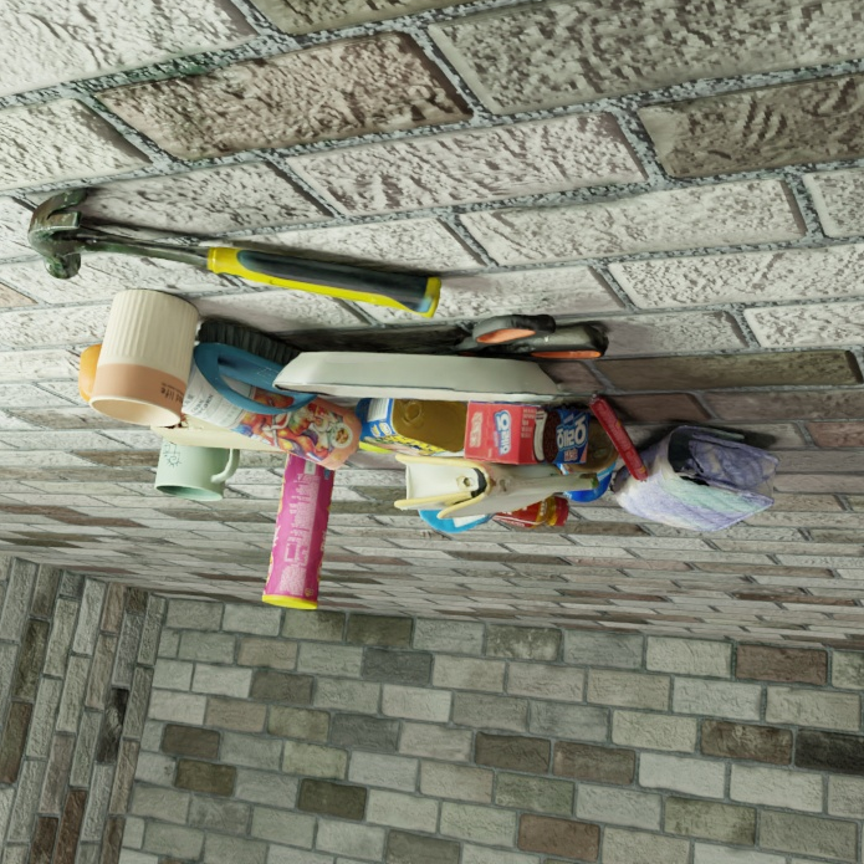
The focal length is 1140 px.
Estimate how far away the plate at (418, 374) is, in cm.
105.2
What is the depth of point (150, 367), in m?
1.016
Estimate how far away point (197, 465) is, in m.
1.335
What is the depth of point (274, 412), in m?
1.142
